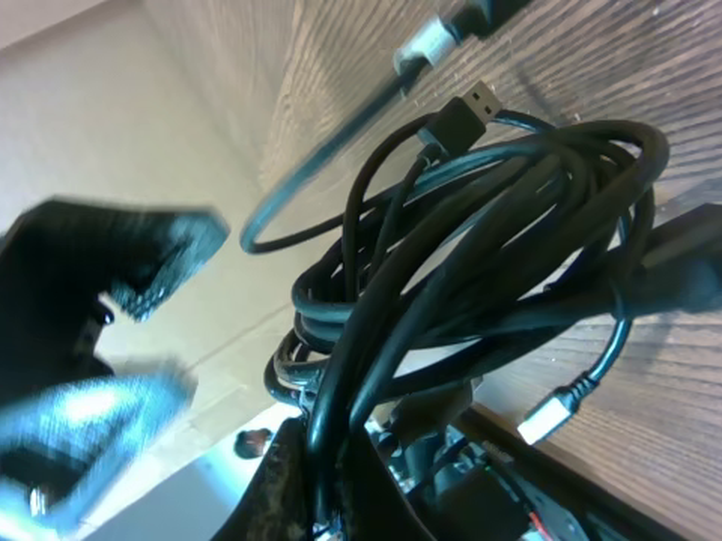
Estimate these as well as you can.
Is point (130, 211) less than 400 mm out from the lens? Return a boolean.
True

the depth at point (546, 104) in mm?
170

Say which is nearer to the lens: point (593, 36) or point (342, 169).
point (593, 36)

